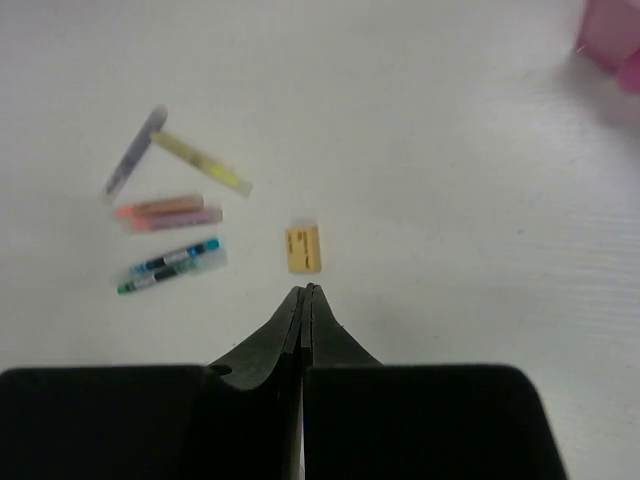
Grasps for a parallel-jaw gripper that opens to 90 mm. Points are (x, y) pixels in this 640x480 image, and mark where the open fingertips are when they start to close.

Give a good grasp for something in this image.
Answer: [[280, 250], [332, 247]]

